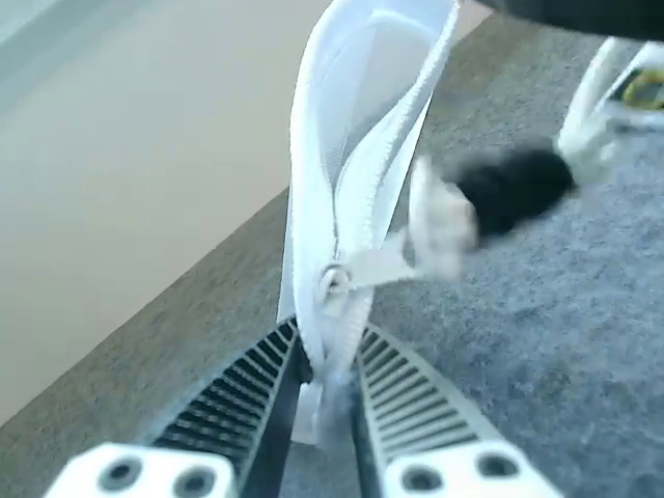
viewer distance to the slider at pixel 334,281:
117 mm.
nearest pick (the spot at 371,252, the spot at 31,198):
The spot at 371,252.
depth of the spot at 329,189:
126 mm.
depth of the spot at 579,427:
188 mm.
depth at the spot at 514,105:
363 mm.
